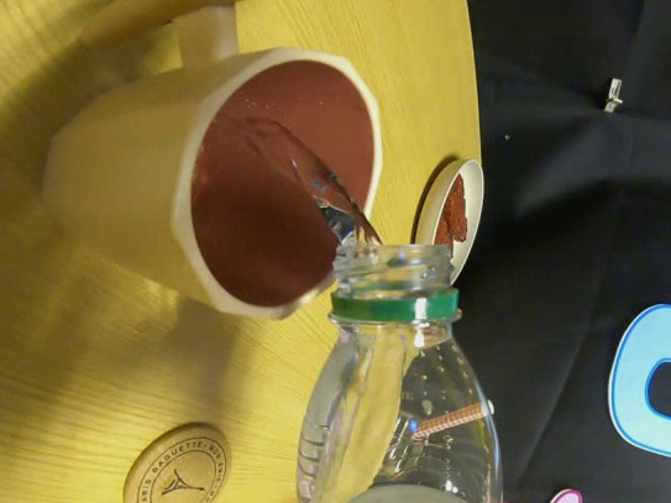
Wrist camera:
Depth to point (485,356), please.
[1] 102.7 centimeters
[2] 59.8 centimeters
[2] 59.8 centimeters
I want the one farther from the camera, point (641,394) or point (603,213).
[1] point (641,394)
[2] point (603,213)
[2] point (603,213)
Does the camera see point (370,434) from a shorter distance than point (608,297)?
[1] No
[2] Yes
[2] Yes
